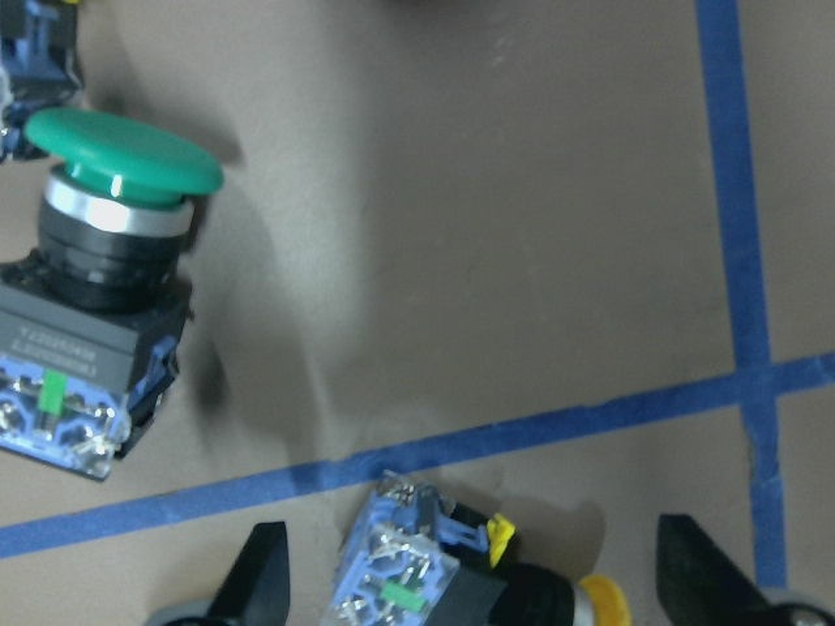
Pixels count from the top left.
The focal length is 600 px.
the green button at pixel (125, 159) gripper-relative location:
71 millimeters left, 92 millimeters up, 31 millimeters back
